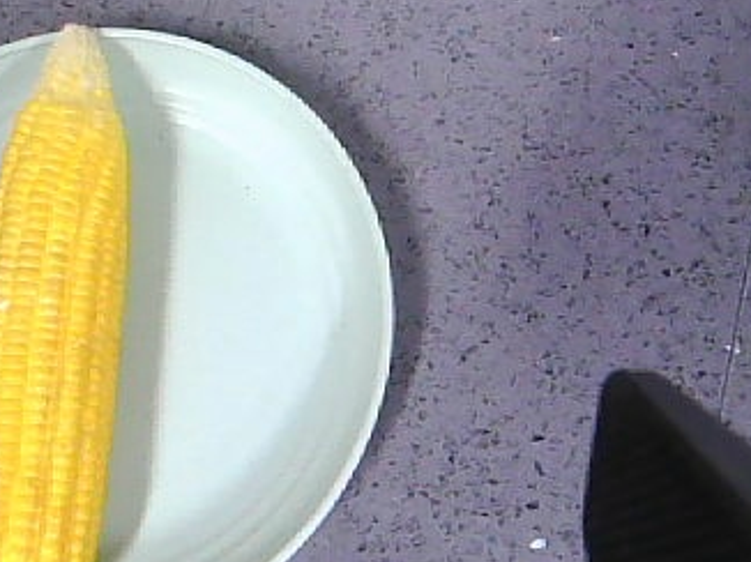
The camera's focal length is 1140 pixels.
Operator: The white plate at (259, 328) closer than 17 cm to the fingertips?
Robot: no
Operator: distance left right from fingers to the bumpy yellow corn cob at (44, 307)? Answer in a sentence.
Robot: Measured sideways from the fingers, the position of the bumpy yellow corn cob at (44, 307) is 6.8 cm to the left.
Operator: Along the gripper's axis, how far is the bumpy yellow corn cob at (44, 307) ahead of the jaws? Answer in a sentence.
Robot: The bumpy yellow corn cob at (44, 307) lies ahead of the gripper tips, along the gripper axis, by 19.0 cm.
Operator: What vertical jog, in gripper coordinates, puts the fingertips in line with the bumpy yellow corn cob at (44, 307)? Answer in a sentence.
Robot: The up/down offset of the bumpy yellow corn cob at (44, 307) from the tool axis, in the tool frame, is 8.6 cm down.
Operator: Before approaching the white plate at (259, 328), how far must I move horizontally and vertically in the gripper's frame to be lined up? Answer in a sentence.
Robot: The sideways and vertical offset from the gripper's axis to the white plate at (259, 328) is 0.8 cm to the left and 10.9 cm down.
